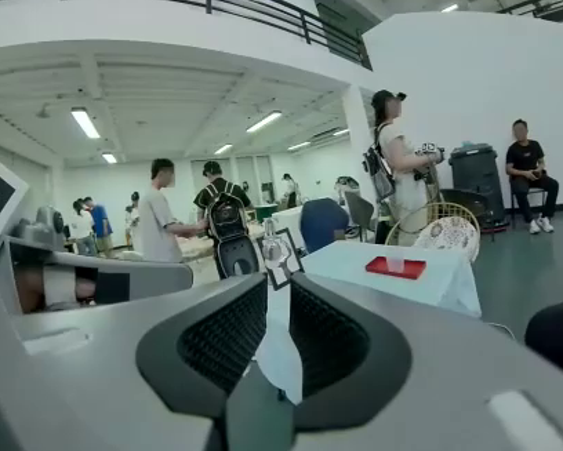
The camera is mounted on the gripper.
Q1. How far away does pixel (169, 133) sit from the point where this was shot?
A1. Pixel (169, 133) sits about 3.96 m away.

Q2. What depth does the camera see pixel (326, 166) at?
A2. It's 5.68 m away.

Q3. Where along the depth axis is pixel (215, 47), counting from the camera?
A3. Maybe 1.40 m.

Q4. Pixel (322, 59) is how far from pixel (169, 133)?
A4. About 3.57 m.

